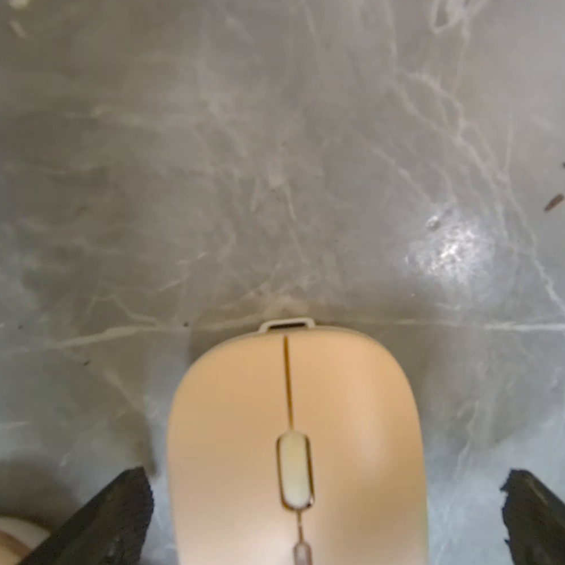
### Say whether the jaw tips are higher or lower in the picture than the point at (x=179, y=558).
higher

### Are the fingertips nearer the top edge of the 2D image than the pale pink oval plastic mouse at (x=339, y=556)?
yes

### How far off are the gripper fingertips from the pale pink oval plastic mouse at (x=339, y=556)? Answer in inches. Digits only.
0.6

